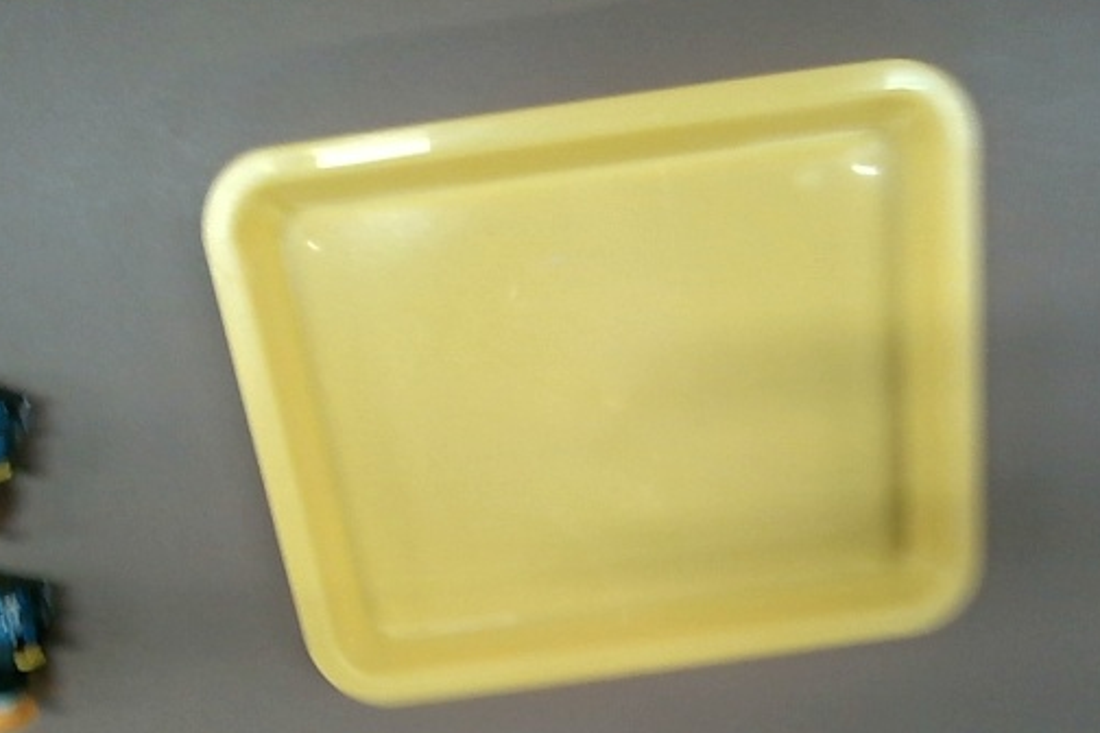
the yellow tray_width (inches)	13.2
the yellow tray range from camera (inches)	16.1
